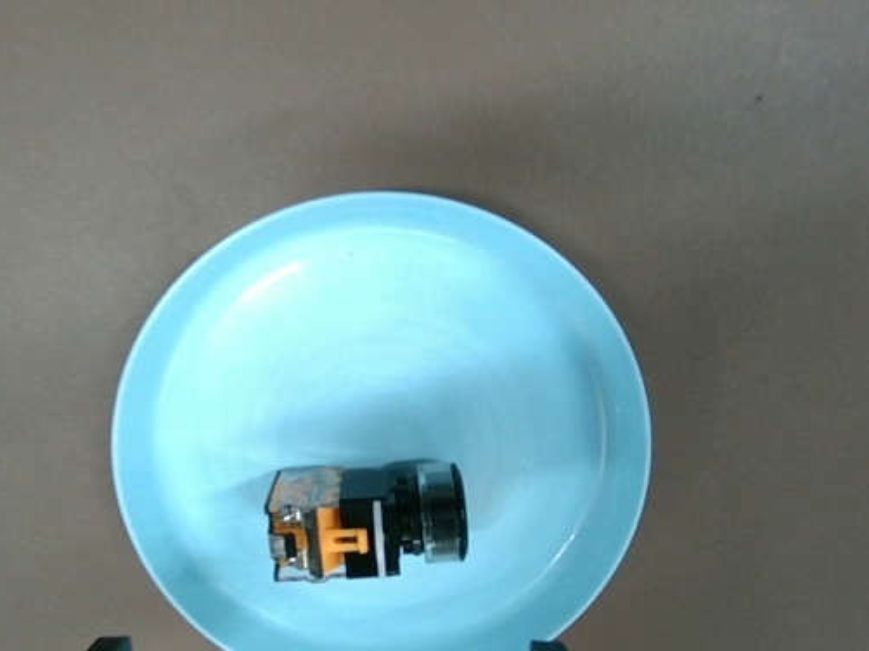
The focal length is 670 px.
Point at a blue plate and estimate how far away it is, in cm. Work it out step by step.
Pixel: (360, 328)
Edges: (113, 444), (650, 444)
Apparent size = 650 - 113 = 537 px
True size ≈ 18.4 cm
Depth = focal length · true size / apparent size = 670 · 18.4 / 537 = 23.0 cm
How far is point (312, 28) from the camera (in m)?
0.210
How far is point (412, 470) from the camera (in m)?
0.248
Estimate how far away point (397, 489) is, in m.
0.227
